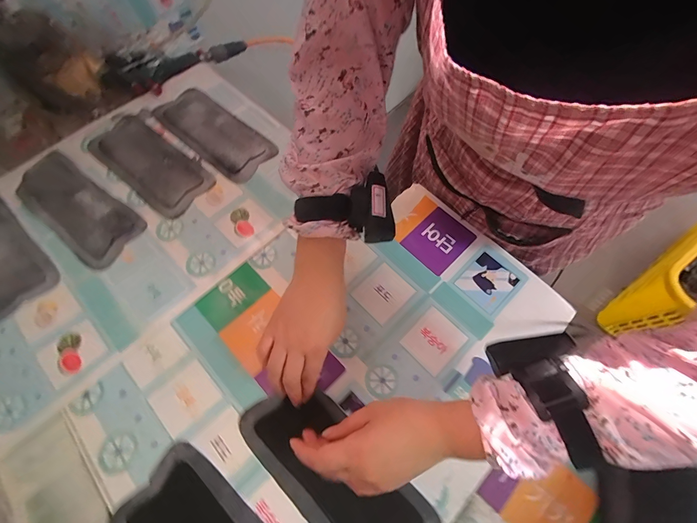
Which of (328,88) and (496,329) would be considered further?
(496,329)

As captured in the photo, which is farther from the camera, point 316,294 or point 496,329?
point 496,329

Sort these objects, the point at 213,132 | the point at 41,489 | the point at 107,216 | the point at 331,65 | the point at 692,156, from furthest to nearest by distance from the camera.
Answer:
the point at 213,132 → the point at 107,216 → the point at 41,489 → the point at 331,65 → the point at 692,156

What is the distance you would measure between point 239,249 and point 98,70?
393mm

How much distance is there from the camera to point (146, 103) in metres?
0.548

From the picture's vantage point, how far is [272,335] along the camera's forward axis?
1.123 feet

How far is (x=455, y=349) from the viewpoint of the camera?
1.325ft

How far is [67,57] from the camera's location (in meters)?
0.468

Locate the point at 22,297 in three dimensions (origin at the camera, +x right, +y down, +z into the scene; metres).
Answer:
(-0.416, 0.046, 0.415)

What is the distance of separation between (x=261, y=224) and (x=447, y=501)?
403 mm

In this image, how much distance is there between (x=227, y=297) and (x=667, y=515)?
55.3 centimetres

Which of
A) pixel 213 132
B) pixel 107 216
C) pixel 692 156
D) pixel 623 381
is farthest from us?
pixel 213 132

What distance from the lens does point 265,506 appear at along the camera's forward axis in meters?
0.333

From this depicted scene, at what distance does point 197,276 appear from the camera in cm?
43.4

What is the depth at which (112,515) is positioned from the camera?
322 mm

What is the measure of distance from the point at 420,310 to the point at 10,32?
647mm

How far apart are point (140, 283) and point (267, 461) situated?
0.897ft

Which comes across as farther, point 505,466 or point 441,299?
point 441,299

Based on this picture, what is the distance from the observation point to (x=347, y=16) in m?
0.249

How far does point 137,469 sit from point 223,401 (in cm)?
10.1

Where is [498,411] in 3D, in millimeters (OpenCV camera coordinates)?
(117, 117, 255)

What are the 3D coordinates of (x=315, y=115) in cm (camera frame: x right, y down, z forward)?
(-3.0, -13.4, 29.9)

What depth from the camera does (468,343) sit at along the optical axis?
1.337ft
